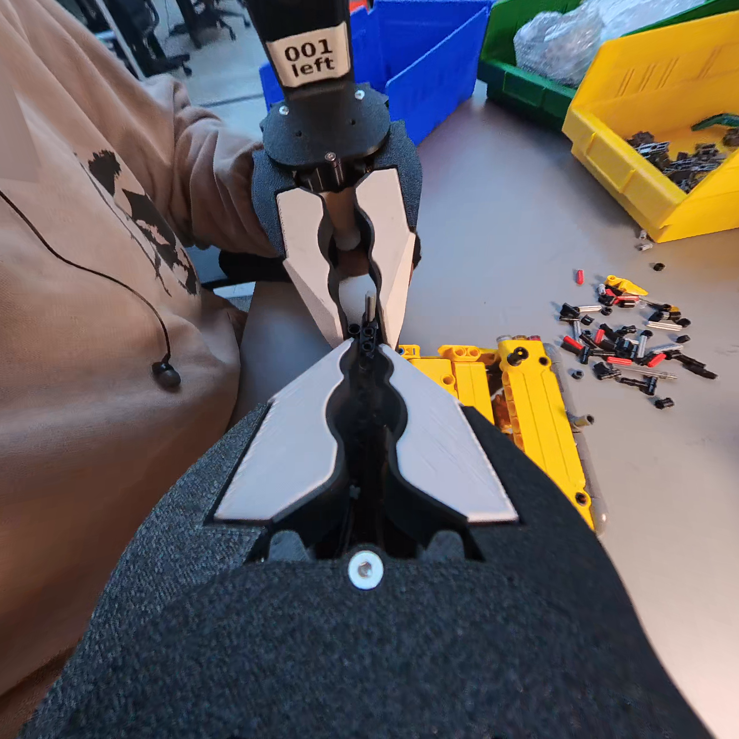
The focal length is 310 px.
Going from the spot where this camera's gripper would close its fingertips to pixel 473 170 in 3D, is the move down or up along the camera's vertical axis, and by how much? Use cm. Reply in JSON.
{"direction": "up", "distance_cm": 25.3}

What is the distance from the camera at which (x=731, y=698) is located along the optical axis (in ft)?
0.516

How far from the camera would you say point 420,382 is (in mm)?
105

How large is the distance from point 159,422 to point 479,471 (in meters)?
0.215

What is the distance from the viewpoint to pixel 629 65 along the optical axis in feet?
1.116

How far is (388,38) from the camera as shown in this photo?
1.767 ft

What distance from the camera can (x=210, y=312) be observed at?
1.091 ft

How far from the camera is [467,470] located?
7.3 centimetres

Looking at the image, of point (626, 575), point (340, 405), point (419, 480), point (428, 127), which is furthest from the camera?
point (428, 127)

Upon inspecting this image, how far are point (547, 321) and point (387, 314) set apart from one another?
203 mm

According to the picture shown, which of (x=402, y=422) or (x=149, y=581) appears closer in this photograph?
(x=149, y=581)

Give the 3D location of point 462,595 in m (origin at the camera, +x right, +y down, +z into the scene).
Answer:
(0.014, 0.035, 0.049)

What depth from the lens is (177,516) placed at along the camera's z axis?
0.208ft

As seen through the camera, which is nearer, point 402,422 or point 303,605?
point 303,605

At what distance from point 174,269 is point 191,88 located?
3724mm

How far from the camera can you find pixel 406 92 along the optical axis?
37.5 centimetres

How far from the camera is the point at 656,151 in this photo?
0.320 m

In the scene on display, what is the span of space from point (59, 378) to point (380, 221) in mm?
197

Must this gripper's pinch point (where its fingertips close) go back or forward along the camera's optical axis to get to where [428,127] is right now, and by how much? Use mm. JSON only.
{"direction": "forward", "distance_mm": 304}

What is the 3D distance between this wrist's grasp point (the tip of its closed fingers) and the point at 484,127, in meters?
0.502

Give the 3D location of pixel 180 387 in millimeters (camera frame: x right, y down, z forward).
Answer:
(-140, 13, 229)

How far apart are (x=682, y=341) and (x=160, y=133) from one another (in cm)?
50.5

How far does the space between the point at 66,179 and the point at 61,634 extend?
28.1 cm

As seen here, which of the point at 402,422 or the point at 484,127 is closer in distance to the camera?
the point at 402,422

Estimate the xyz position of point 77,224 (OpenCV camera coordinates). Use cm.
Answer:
(-18.8, -9.4, 20.0)

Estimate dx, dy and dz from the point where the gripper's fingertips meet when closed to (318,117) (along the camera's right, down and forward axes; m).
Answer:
(-0.028, -0.126, 0.021)

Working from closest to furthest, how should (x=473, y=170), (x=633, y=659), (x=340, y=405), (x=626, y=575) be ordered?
(x=633, y=659) < (x=340, y=405) < (x=626, y=575) < (x=473, y=170)
